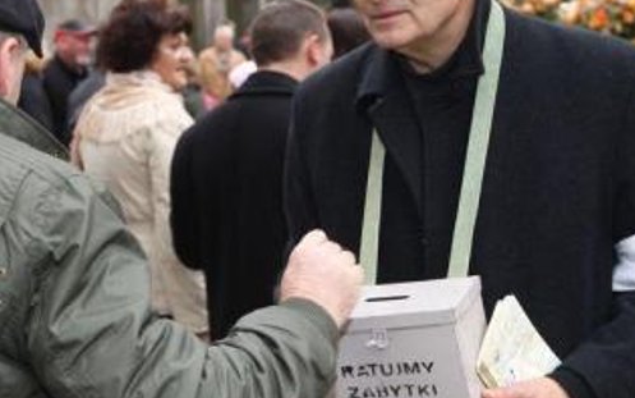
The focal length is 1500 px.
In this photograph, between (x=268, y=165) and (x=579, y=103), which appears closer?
(x=579, y=103)

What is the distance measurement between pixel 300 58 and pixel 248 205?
1.91 ft

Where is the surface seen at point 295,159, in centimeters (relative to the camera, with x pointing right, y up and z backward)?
(-5, 8, -315)

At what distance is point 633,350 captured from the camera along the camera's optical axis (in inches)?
109

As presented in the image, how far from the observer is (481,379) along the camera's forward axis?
8.65 feet

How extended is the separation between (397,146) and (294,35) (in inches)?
100

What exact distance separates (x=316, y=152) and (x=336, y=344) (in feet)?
2.19

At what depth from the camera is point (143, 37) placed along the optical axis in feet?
19.9

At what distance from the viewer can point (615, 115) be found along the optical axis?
2.83 metres

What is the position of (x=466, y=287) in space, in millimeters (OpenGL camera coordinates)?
(260, -153, -2644)

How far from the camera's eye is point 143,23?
6.12m

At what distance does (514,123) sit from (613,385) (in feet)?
1.69

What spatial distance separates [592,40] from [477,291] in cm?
58

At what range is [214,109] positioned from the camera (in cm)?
554

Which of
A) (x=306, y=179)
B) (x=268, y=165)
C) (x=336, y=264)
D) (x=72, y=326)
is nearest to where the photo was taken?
(x=72, y=326)

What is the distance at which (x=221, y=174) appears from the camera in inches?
211

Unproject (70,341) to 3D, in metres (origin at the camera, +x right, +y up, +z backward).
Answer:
(-0.35, -0.20, -2.10)

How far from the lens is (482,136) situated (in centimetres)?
284

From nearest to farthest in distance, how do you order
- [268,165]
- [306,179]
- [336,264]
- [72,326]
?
[72,326], [336,264], [306,179], [268,165]

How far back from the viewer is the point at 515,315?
107 inches

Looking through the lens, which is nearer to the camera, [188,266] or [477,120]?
[477,120]

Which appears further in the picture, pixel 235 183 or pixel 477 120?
pixel 235 183

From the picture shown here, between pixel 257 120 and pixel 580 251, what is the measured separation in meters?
2.62
